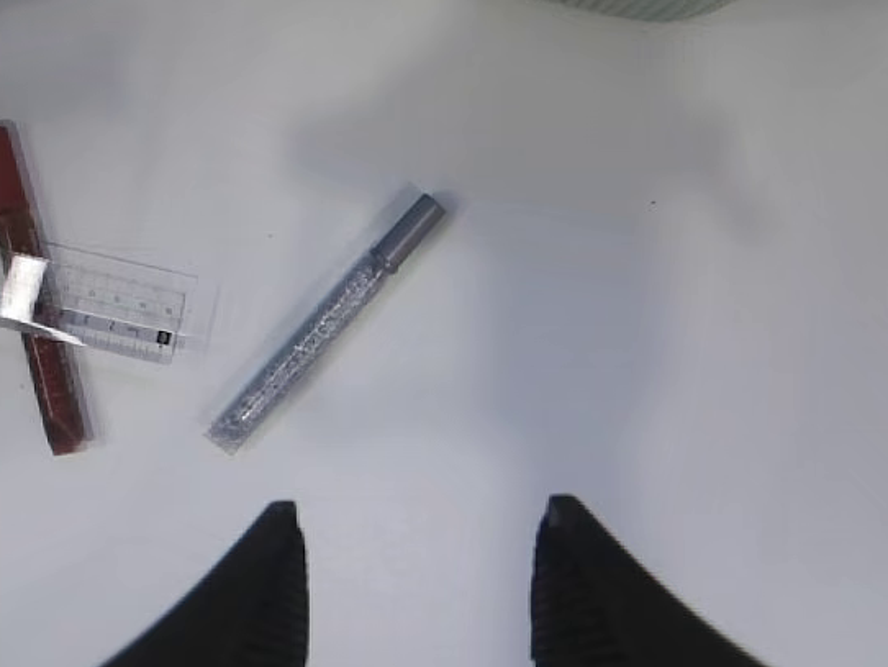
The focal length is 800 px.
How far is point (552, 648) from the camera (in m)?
0.107
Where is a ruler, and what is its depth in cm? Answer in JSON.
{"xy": [113, 305], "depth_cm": 32.4}
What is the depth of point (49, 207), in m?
0.322
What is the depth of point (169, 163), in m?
0.320
